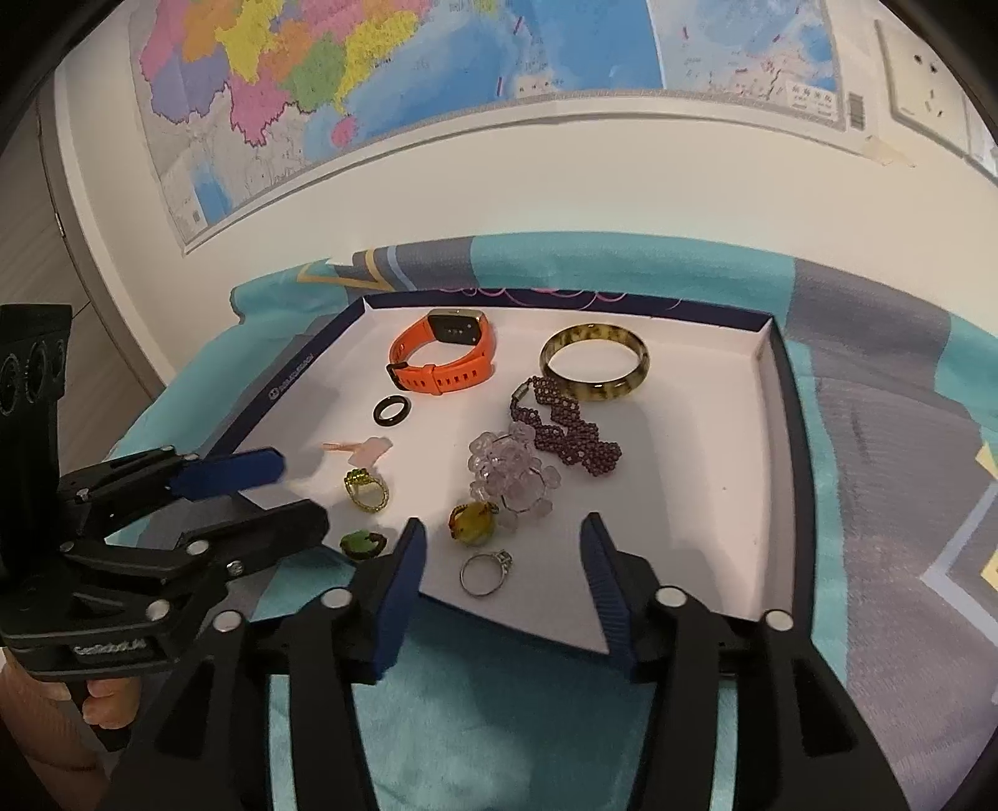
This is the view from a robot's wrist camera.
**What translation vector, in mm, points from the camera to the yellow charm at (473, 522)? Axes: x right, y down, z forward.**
-11, 36, 148

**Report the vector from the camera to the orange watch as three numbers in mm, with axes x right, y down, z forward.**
-20, -66, 236

